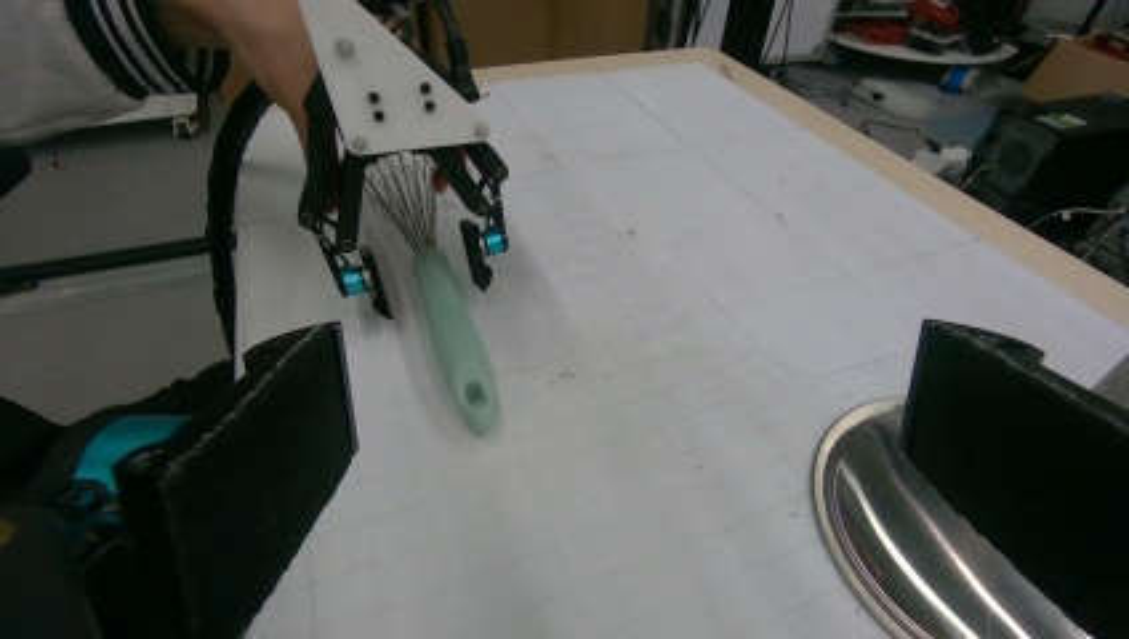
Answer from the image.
Q: The pale green handle is fixed. To meet it, should the whisk go farther from the camera or closer to the camera? Choose one of those two.
1: closer 2: farther
A: 1
Q: Can you tell me if the pale green handle is too wide for a gripper that opens to 1 centimetre?
1: No 2: Yes
A: 2
Q: Ignoring horizontal offset, is the pale green handle down or up from the whisk in the frame?
1: up 2: down
A: 2
